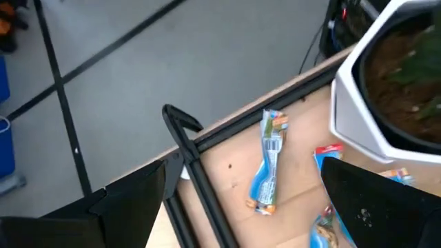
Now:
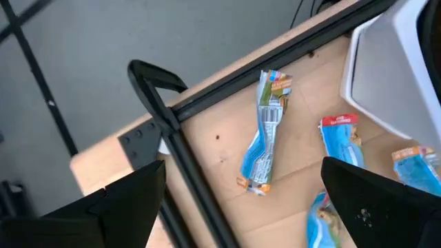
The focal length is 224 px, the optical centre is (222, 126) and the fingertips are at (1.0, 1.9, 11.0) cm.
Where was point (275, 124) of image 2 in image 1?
[276, 152]
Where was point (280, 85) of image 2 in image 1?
[279, 121]
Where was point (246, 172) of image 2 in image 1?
[253, 194]
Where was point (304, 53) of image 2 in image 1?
[298, 98]
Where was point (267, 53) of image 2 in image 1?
[268, 98]
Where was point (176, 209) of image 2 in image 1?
[192, 229]
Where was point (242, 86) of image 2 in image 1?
[249, 123]
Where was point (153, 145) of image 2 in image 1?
[176, 172]
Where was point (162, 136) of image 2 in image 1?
[185, 163]
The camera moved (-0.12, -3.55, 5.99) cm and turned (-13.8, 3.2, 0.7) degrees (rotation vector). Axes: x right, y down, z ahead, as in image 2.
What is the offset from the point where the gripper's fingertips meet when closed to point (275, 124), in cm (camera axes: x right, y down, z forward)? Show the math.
Match in image 1: (276, 152)
Lens distortion: small
Without the rotation = (276, 152) rotated by (13.8, -3.2, -0.7) degrees = (263, 97)
Disparity in y = 97 − 124 = -27 px
Pixels from centre = 97 − 126 = -29 px
Depth = (focal length × move down − pixels from centre × move ahead) ÷ disparity = (224 × (-3.55) − (-29) × 5.99) ÷ (-27) = (-795.2 − (-173.71)) ÷ (-27) = -621.49 ÷ (-27) = 23.0 cm
Right of the camera = (x − centre x) × depth ÷ focal length = (275 − 222) × 23.0 ÷ 224 = 5.4 cm
Down from the camera = (y − centre y) × depth ÷ focal length = (124 − 126) × 23.0 ÷ 224 = -0.2 cm
Offset = (right, down, depth) − fingertips = (5.4, -0.2, 23.0) − (1.0, 1.9, 11.0) = (4.4, -2.1, 12.0) cm
Between the fingers? no
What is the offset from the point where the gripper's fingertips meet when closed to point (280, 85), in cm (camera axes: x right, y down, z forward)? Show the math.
Match in image 1: (279, 121)
Lens distortion: small
Without the rotation = (279, 121) rotated by (13.8, -3.2, -0.7) degrees = (267, 65)
Disparity in y = 65 − 85 = -20 px
Pixels from centre = 65 − 126 = -61 px
Depth = (focal length × move down − pixels from centre × move ahead) ÷ disparity = (224 × (-3.55) − (-61) × 5.99) ÷ (-20) = (-795.2 − (-365.39)) ÷ (-20) = -429.81 ÷ (-20) = 21.5 cm
Right of the camera = (x − centre x) × depth ÷ focal length = (280 − 222) × 21.5 ÷ 224 = 5.6 cm
Down from the camera = (y − centre y) × depth ÷ focal length = (85 − 126) × 21.5 ÷ 224 = -3.9 cm
Offset = (right, down, depth) − fingertips = (5.6, -3.9, 21.5) − (1.0, 1.9, 11.0) = (4.6, -5.8, 10.5) cm
Between the fingers? no
